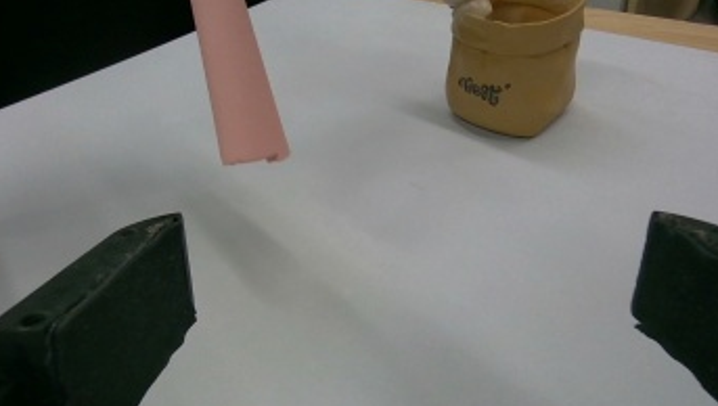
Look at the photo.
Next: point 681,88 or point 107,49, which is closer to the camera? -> point 681,88
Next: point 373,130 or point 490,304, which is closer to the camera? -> point 490,304
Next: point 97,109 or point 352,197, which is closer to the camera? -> point 352,197
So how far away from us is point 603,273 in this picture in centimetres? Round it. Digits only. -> 21
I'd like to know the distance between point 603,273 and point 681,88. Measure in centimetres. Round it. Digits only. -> 18
